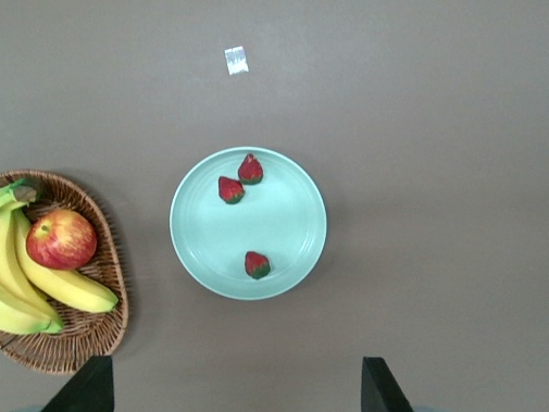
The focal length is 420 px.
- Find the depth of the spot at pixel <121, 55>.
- The depth is 516 millimeters.
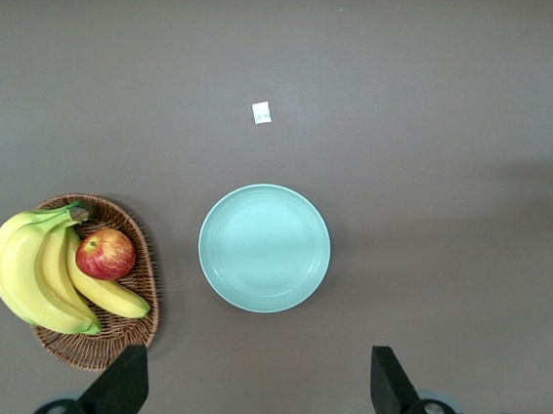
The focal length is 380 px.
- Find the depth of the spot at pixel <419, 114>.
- The depth is 559 millimeters.
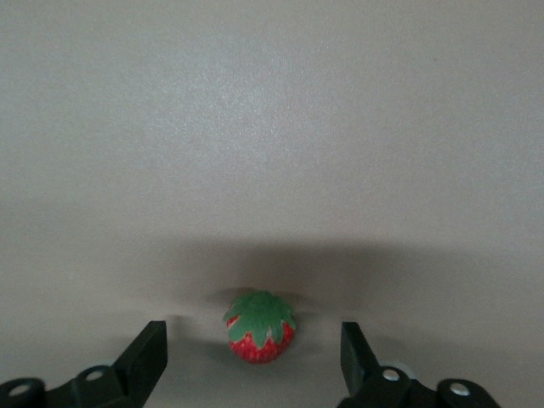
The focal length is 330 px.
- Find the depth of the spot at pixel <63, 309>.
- The depth is 161 millimeters.
